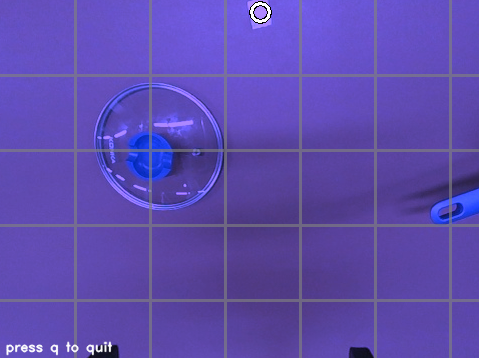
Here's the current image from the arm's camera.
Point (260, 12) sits four hundred fifty-eight millimetres from the camera.
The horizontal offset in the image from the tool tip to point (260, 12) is nine millimetres right.
